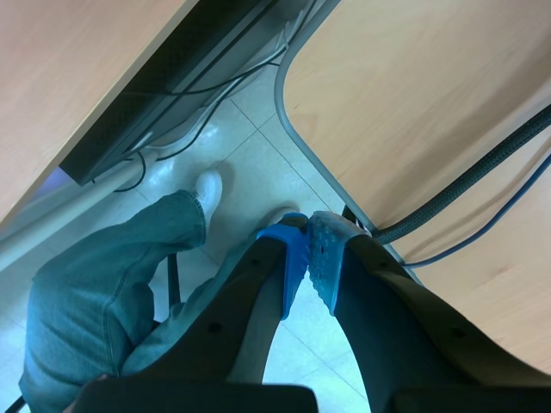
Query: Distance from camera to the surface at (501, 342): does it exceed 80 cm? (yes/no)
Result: No.
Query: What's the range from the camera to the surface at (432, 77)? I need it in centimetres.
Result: Roughly 27.3 cm.
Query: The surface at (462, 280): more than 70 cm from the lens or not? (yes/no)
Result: No.
